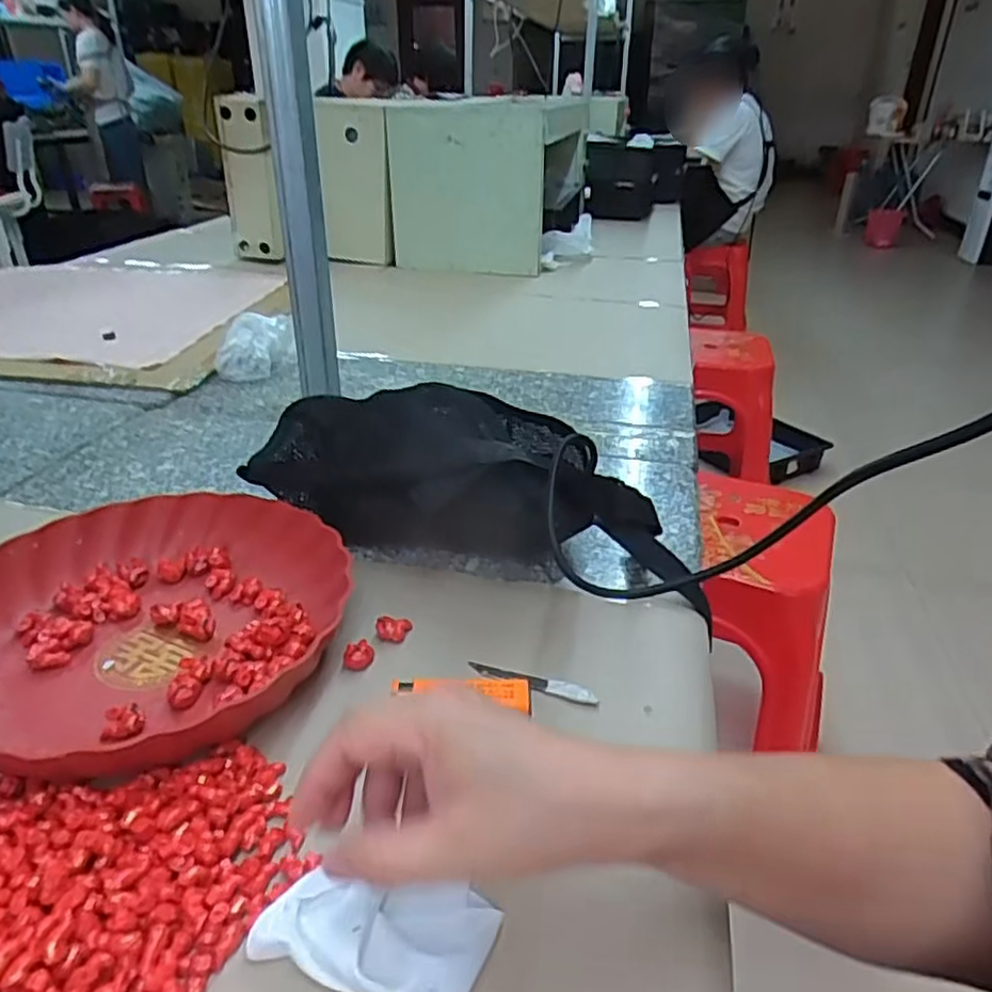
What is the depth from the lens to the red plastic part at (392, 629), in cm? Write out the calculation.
Edges: (375, 629), (412, 629)
Actual size parallel to the image plane ≈ 2.5 cm
Apparent size = 412 - 375 = 37 px
Focal length ≈ 720 px
Distance from the camera = focal length × actual size / apparent size = 720 × 2.5 / 37 = 48.6 cm
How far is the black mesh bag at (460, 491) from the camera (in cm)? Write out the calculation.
Edges: (235, 470), (656, 512)
Actual size parallel to the image plane ≈ 31.6 cm
Apparent size = √((656 - 235)² + (512 - 470)²) = 423 px
Distance from the camera = focal length × actual size / apparent size = 720 × 31.6 / 423 = 53.8 cm
